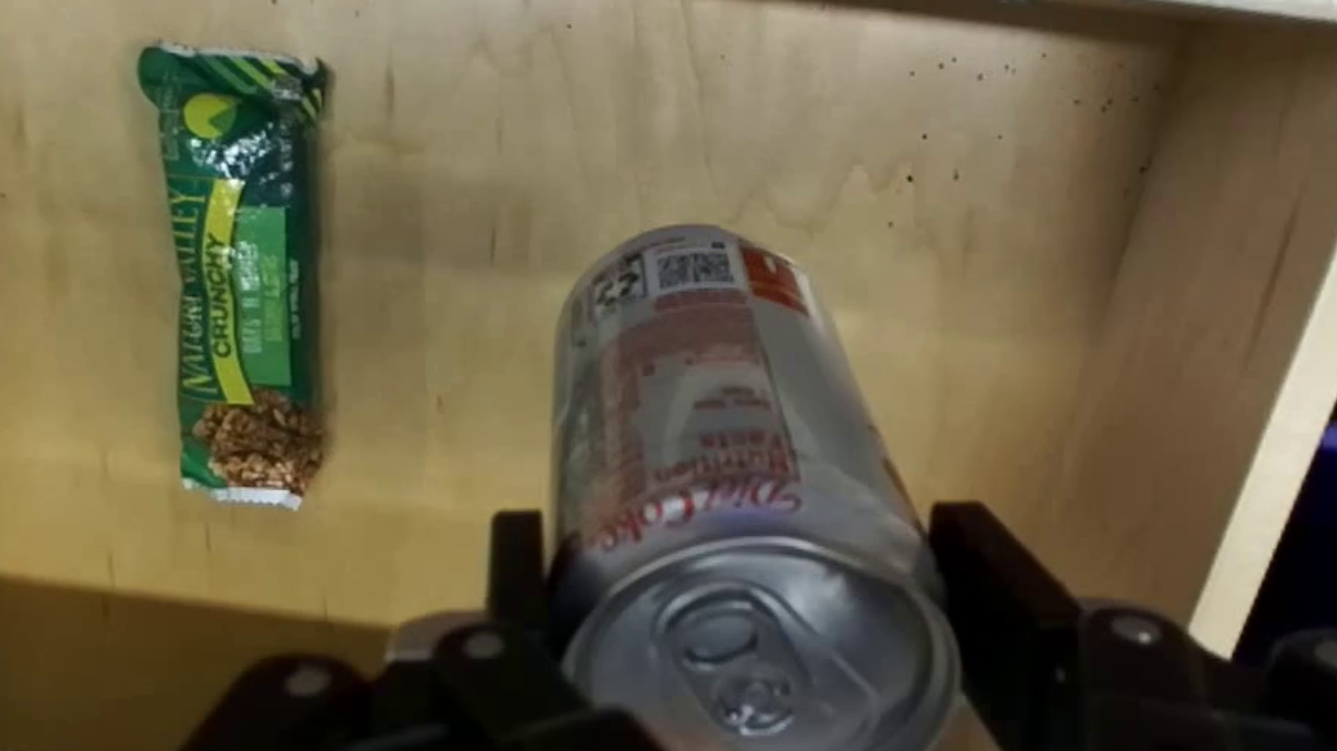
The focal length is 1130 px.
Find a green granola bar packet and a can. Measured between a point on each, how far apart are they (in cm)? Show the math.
Green granola bar packet: pixel (240, 99), depth ≈ 30.2 cm
Can: pixel (746, 587), depth ≈ 14.8 cm
Gap across the image ≈ 15.5 cm
Depth gap = 30.2 − 14.8 = 15.4 cm
Distance = √(gap across the image² + depth gap²) = √(15.5² + 15.4²) = 21.8 cm
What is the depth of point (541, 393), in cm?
34.6
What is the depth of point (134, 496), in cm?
36.4
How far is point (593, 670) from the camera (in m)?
0.150
